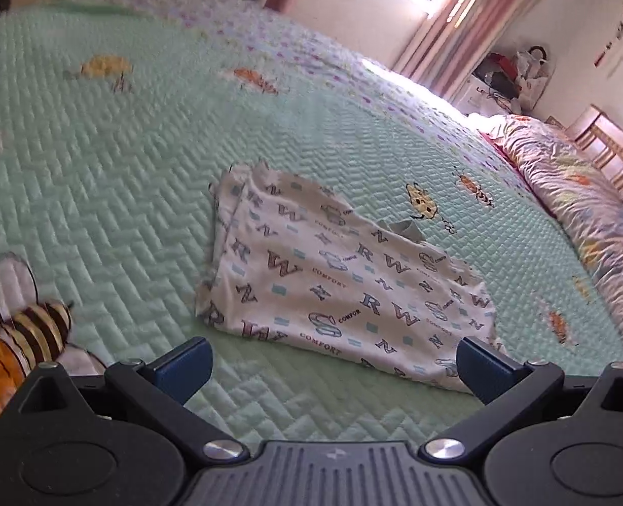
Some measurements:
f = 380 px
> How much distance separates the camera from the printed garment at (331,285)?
Around 39 centimeters
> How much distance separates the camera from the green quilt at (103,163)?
Around 37 centimeters
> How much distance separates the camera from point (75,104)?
Around 41 centimeters
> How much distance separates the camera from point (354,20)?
Around 212 centimeters
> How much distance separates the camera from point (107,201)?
Around 34 centimeters
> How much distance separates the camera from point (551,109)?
Around 201 centimeters
